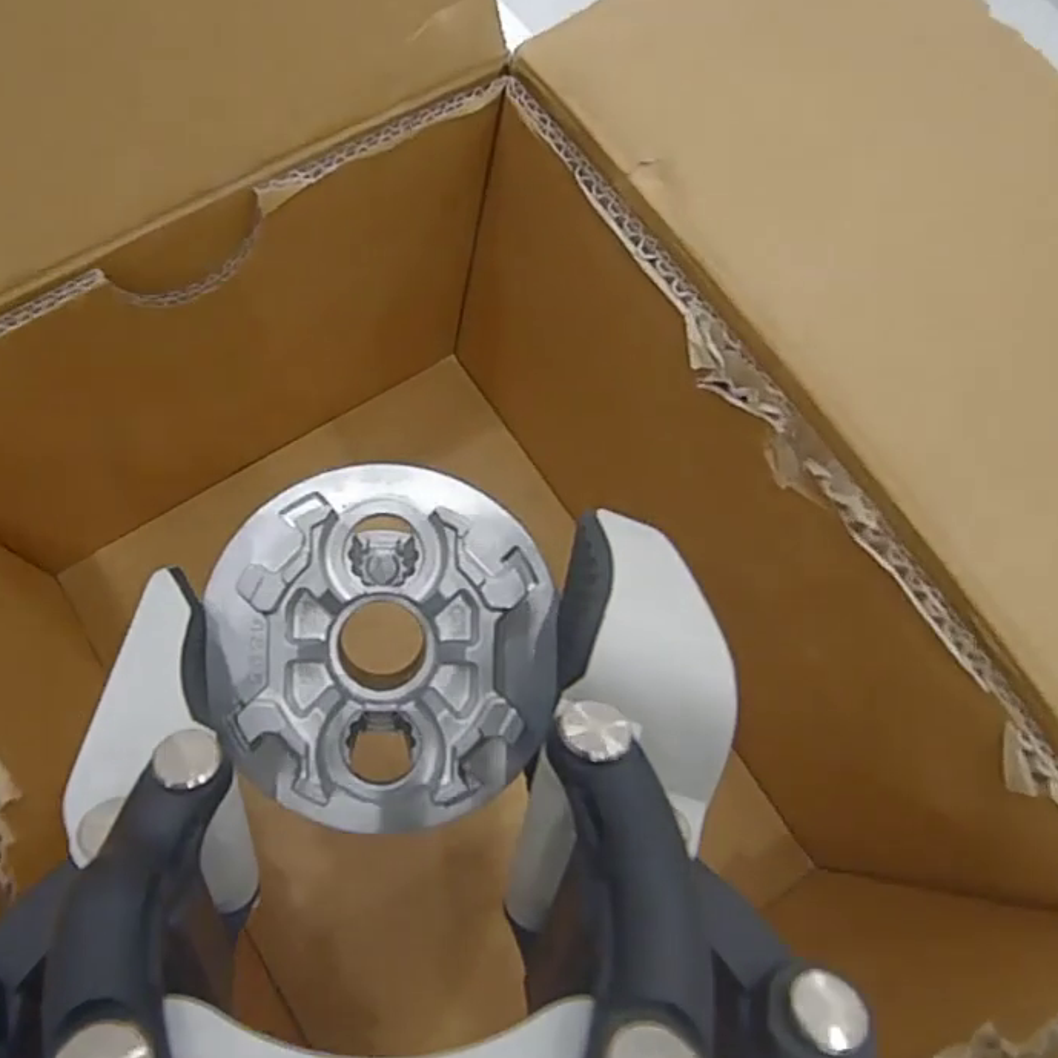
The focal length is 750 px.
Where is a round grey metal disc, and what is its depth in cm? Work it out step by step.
Position in the image: (290, 651)
Edge pixels: (374, 464), (389, 833)
Apparent size = √((389 − 374)² + (833 − 464)²) = 369 px
Physical size ≈ 5.8 cm
Depth = focal length × physical size ÷ apparent size = 750 × 5.8 ÷ 369 = 11.8 cm
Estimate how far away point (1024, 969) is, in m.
0.191
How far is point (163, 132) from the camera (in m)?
0.195
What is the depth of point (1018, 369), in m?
0.196
